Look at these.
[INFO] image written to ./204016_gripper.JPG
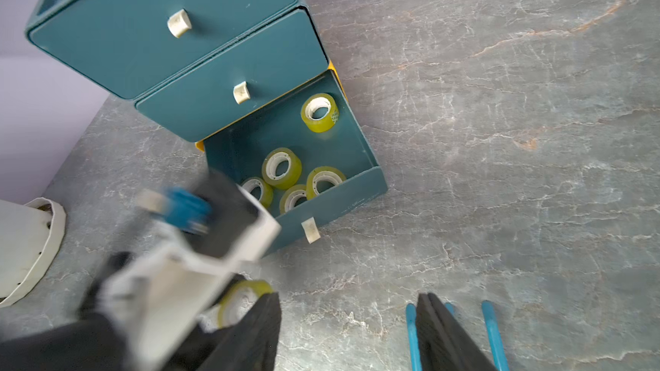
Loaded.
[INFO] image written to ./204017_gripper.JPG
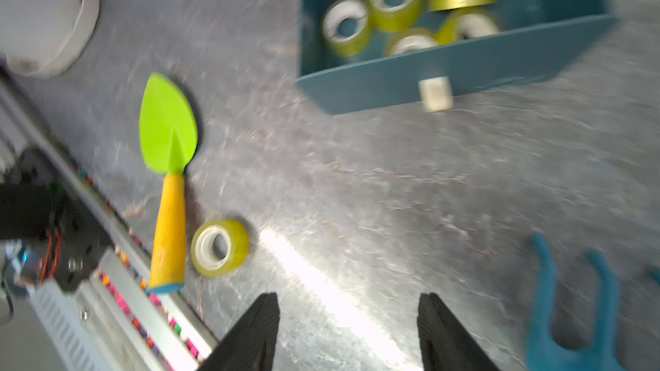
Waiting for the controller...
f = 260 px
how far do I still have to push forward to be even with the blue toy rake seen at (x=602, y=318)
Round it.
In the gripper's forward direction, the gap from the tips to the blue toy rake seen at (x=602, y=318) measures 3 cm.
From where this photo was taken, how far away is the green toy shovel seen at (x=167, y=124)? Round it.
The green toy shovel seen at (x=167, y=124) appears at a camera distance of 27 cm.
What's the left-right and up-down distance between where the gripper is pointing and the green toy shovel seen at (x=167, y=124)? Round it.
Lining the jaws up with the green toy shovel seen at (x=167, y=124) requires a translation of 19 cm to the left and 0 cm up.
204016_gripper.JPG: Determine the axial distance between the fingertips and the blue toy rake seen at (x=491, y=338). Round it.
Looking down the gripper's axis, the fingertips are behind the blue toy rake seen at (x=491, y=338) by 6 cm.
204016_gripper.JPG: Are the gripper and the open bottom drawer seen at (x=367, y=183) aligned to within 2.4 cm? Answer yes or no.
no
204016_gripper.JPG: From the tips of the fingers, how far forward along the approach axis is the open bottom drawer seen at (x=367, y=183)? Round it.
In the gripper's forward direction, the gap from the tips to the open bottom drawer seen at (x=367, y=183) measures 16 cm.
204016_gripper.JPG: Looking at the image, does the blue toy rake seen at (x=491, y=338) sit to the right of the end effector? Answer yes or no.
yes
